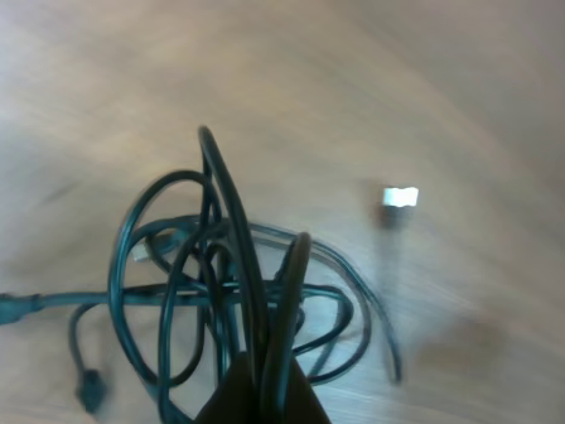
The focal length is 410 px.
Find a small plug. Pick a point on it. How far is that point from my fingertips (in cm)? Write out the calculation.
Where the fingertips would meet: pixel (263, 373), depth ≈ 9.5 cm
Small plug: pixel (92, 390), depth ≈ 20.4 cm
Forward = object depth - fingertip depth = 20.4 - 9.5 = 10.9 cm
Right of the fingertips ≈ -8.7 cm
Down from the fingertips ≈ 4.8 cm
Total distance = √(forward² + right² + down²) = √(10.9² + (-8.7)² + 4.8²) = 14.7 cm
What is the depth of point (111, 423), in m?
0.21
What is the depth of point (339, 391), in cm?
28.1
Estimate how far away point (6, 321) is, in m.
0.18
